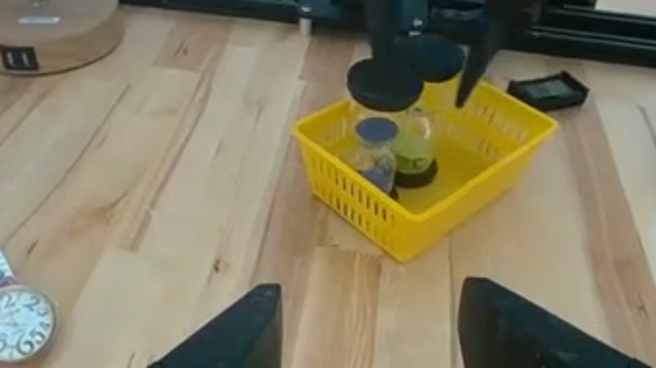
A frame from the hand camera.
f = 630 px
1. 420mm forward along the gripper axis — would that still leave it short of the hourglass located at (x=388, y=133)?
no
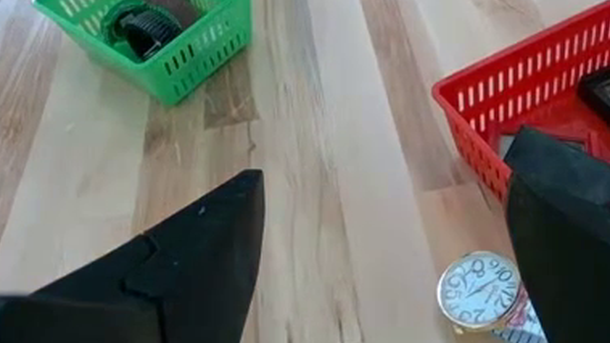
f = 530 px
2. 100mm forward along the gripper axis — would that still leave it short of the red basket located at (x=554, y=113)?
yes
